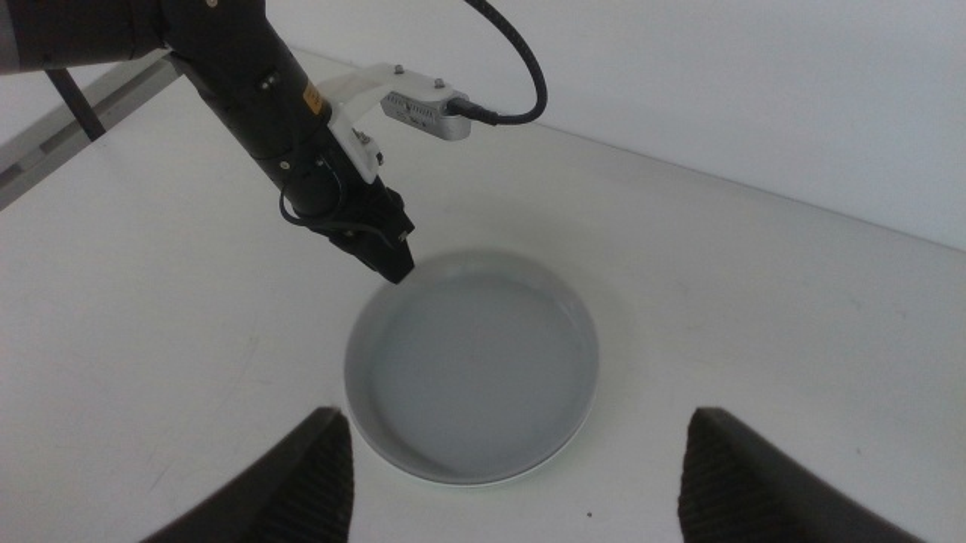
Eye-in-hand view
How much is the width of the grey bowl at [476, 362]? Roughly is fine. Approximately 19 centimeters
